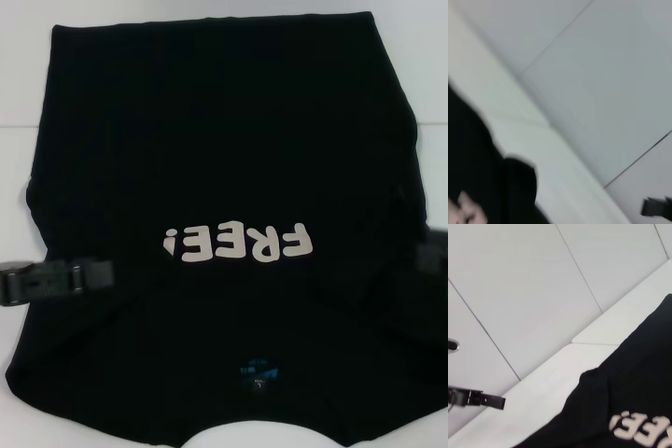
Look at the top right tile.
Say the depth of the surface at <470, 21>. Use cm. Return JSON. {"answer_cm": 109.3}
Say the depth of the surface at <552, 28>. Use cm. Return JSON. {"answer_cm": 100.8}
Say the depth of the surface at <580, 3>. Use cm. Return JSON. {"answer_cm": 98.6}
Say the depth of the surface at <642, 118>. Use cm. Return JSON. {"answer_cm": 91.1}
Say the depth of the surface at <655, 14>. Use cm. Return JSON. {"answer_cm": 92.1}
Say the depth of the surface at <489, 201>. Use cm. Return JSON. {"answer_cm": 46.5}
